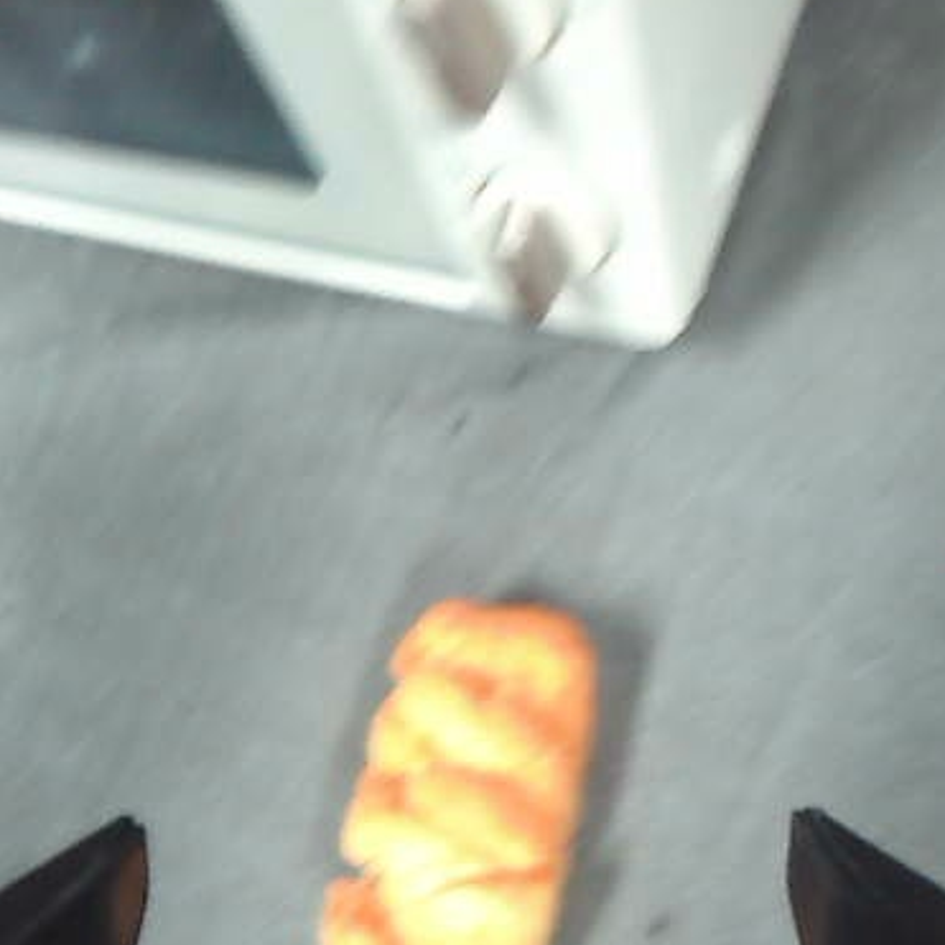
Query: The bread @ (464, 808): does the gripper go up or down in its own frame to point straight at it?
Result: Down
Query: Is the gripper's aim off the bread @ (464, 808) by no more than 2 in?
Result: Nope
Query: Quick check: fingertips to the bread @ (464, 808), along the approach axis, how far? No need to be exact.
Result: 6 in
